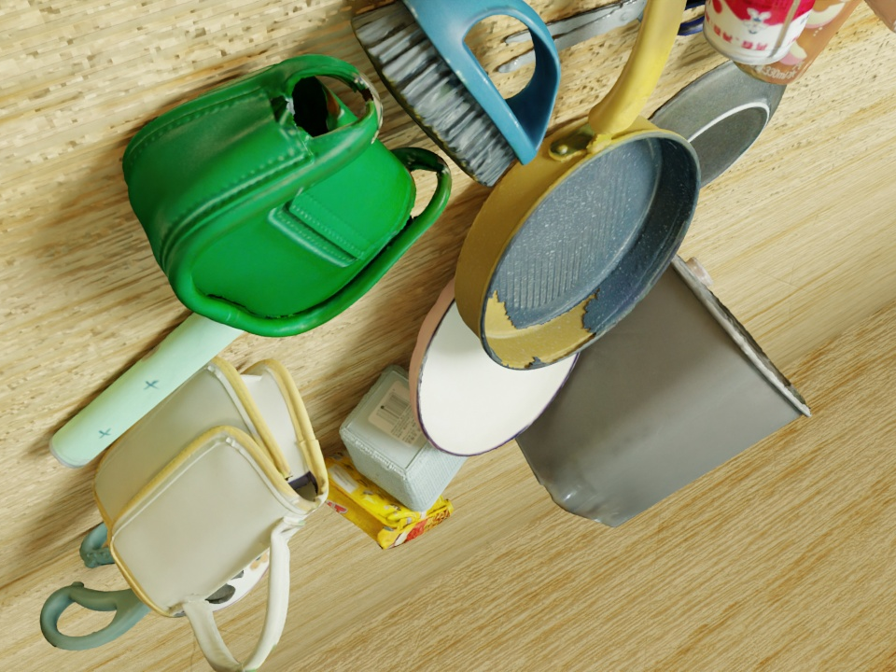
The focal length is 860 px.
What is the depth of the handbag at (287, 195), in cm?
37.9
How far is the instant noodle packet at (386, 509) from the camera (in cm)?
83.3
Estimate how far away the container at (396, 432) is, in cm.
76.1
